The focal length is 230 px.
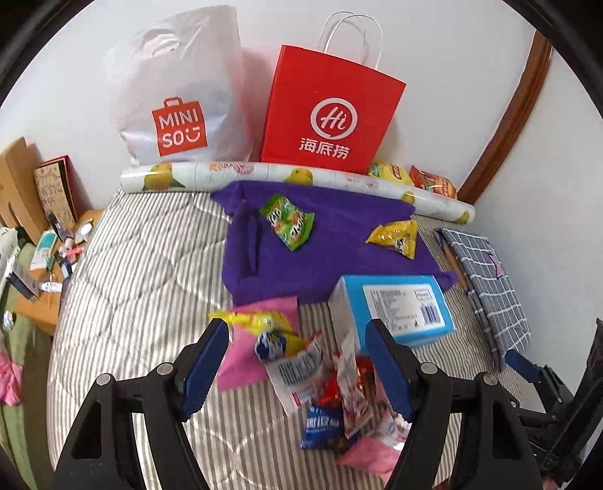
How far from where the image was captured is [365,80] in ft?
0.952

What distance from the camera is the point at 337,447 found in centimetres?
17.8

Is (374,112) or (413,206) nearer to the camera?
(374,112)

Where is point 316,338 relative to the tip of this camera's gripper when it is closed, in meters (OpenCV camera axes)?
(0.019, 0.041, 0.089)

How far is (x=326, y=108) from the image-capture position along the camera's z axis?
335 mm

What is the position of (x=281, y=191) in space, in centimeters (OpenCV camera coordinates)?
(-2.8, -12.1, 38.5)

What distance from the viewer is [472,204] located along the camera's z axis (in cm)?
63.9

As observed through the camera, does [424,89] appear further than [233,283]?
Yes

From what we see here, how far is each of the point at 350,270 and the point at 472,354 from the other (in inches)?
10.66

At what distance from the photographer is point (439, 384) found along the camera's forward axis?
0.200ft

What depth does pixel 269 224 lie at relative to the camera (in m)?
0.360

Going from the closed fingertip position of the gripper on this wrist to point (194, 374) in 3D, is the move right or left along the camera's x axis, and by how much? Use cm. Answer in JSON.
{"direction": "left", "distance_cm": 3.7}

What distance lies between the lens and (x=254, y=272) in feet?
0.956

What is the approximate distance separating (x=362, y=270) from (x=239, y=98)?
347 mm

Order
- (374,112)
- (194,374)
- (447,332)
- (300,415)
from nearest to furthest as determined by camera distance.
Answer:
1. (194,374)
2. (300,415)
3. (447,332)
4. (374,112)

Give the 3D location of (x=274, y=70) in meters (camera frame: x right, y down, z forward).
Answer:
(-0.047, -0.382, 0.344)

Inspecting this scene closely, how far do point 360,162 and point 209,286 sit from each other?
37.1cm

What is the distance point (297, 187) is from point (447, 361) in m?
0.382

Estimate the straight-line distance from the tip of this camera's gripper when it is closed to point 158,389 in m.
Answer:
0.086

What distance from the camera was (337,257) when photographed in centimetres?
34.9

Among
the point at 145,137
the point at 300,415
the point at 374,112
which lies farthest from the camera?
the point at 374,112

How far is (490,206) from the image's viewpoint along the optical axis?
0.565m

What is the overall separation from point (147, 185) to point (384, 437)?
49.2 cm

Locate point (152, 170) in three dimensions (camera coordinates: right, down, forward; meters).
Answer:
(-0.247, -0.156, 0.316)

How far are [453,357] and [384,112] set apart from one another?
1.448 feet

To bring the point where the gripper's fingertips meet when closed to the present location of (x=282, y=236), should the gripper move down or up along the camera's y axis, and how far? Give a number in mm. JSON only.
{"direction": "up", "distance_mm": 72}
